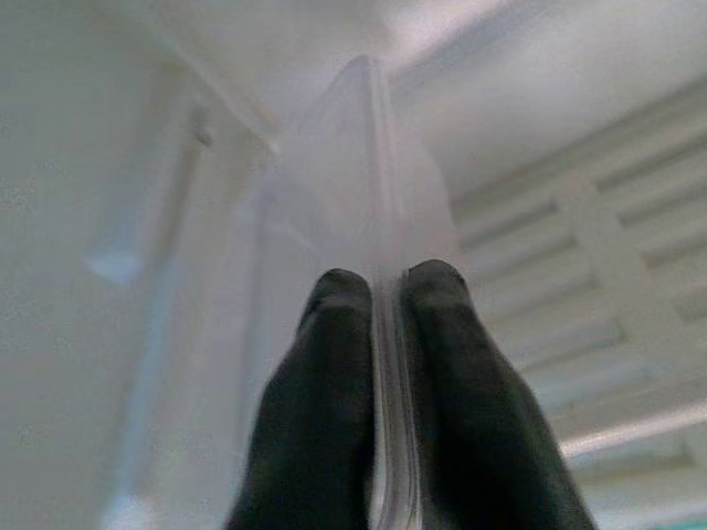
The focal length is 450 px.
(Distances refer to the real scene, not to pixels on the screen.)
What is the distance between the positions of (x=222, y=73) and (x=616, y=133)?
277mm

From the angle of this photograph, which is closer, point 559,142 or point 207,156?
point 207,156

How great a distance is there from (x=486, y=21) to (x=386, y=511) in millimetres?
267

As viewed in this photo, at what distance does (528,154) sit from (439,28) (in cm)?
12.3

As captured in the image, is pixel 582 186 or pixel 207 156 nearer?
pixel 207 156

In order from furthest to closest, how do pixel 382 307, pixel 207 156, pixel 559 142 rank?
1. pixel 559 142
2. pixel 207 156
3. pixel 382 307

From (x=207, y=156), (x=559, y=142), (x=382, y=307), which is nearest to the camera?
(x=382, y=307)

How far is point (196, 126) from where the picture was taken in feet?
0.87

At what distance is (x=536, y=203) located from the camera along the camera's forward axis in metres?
0.35

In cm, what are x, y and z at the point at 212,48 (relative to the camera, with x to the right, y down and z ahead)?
(-8.3, -12.5, 26.3)

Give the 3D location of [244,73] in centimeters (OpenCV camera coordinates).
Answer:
(-6.7, -11.6, 27.7)

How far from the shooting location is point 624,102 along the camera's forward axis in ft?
1.00

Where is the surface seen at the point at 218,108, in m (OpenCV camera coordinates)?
(-0.086, -0.097, 0.284)

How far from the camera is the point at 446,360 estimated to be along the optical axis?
0.215 feet

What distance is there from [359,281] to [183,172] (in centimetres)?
18.4

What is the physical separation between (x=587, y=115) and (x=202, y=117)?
257 millimetres

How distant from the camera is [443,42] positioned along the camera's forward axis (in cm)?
26.6

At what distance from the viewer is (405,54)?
0.27 m

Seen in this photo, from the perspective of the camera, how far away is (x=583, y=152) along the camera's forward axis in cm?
33.7

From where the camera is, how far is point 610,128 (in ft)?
1.05

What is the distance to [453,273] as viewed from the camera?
9.5 cm

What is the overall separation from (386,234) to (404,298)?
21 millimetres
